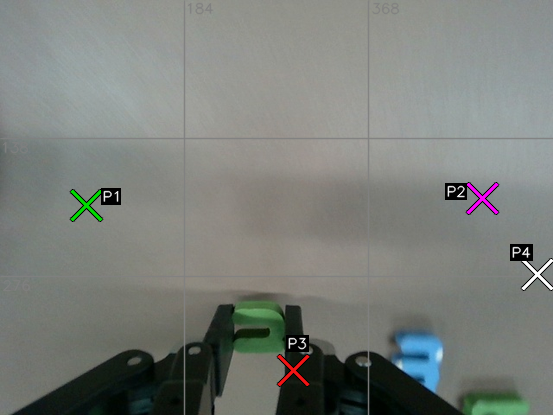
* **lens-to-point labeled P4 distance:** 18 cm
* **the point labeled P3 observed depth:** 10 cm
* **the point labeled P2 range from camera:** 17 cm
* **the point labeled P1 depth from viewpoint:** 16 cm
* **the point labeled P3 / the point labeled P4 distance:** 15 cm
